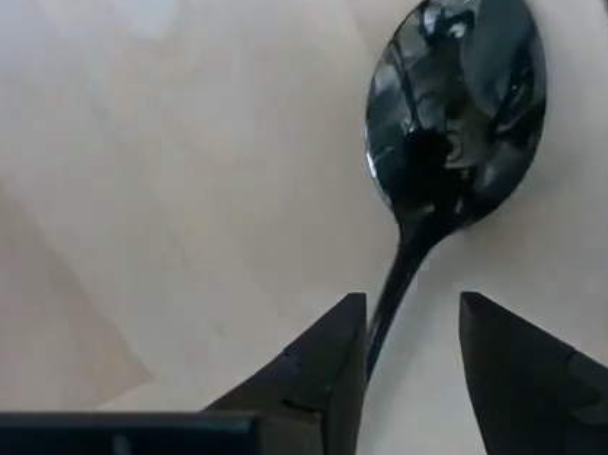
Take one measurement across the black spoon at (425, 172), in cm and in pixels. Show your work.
Real size ≈ 3.7 cm
Endpoints: (371, 172), (525, 172)
Size in the image = 525 - 371 = 154 px
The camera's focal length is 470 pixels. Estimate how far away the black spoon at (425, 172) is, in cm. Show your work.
Distance from the camera = focal length * real size / size in the image = 470 * 3.7 / 154 = 11.3 cm
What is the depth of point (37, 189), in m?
0.109
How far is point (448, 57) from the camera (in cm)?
10.4
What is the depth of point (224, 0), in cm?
10.1
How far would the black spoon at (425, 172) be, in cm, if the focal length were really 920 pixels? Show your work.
Distance from the camera = focal length * real size / size in the image = 920 * 3.7 / 154 = 22.1 cm
